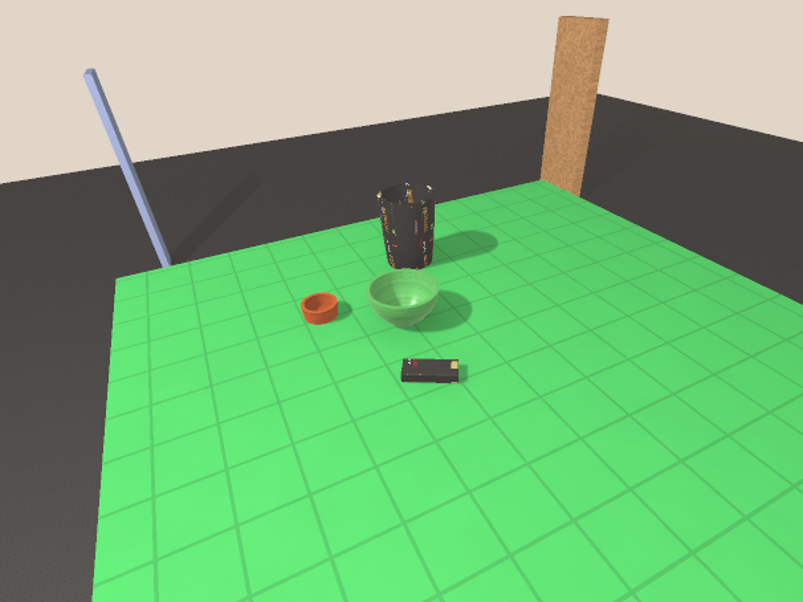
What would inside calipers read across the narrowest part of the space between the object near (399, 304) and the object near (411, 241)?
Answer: approximately 0.063 m
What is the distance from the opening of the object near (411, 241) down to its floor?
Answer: approximately 0.090 m
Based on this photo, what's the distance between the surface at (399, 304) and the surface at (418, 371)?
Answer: approximately 0.127 m
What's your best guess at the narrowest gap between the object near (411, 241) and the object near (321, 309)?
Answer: approximately 0.110 m
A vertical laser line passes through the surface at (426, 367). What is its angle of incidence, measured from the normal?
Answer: approximately 2 deg
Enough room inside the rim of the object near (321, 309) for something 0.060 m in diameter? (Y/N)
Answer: N
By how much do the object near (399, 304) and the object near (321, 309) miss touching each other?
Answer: approximately 0.042 m
